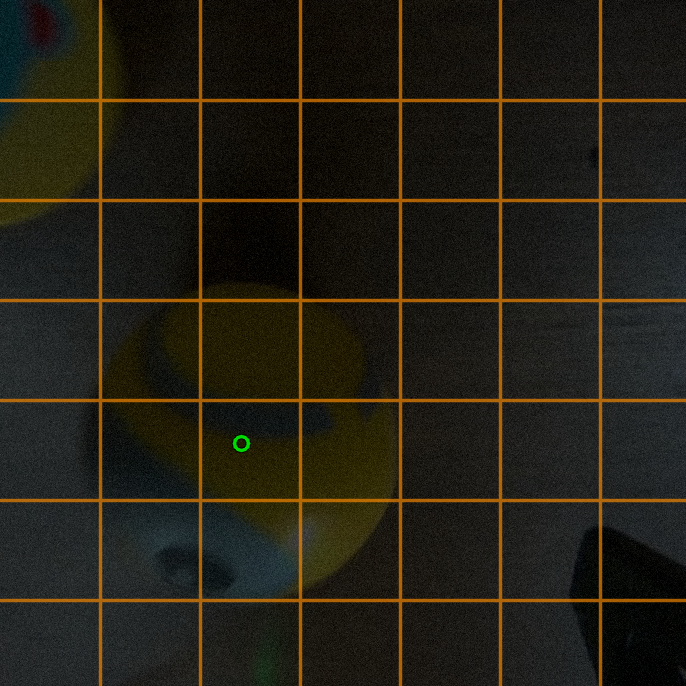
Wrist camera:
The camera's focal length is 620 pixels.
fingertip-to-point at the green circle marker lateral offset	left: 6 mm
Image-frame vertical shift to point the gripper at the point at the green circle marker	up
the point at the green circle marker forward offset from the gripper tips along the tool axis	7 mm
